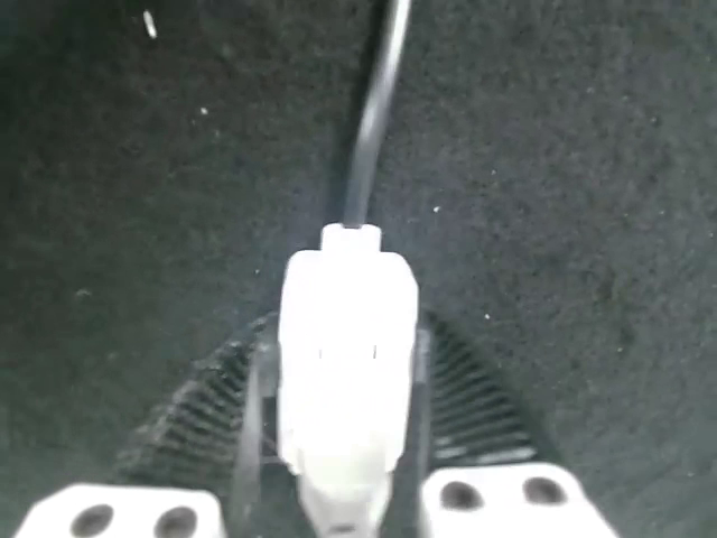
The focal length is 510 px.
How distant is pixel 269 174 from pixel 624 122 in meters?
0.08

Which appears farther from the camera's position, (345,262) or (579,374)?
(579,374)

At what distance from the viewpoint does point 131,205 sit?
113 mm

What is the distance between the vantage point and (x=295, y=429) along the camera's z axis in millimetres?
112

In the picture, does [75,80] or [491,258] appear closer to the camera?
[75,80]

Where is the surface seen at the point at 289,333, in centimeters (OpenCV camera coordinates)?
(-1.4, 1.6, 11.0)

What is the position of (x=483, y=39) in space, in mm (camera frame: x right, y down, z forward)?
(28, -48, 110)

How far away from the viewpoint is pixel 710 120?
12.4 cm

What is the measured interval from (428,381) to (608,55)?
3.28 inches

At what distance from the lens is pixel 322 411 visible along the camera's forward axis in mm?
111

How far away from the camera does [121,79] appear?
10.4 cm

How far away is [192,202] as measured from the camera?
0.11m

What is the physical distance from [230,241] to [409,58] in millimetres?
57

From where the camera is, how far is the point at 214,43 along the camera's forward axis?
0.10m

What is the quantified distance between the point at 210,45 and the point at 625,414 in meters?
0.15

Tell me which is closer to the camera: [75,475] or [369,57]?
[369,57]

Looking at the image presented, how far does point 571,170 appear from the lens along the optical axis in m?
0.12

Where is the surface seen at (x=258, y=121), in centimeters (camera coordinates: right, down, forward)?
(-2.0, -3.0, 11.0)

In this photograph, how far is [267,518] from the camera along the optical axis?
0.15 m

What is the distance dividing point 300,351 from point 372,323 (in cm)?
1.7

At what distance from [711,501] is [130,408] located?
7.39 inches
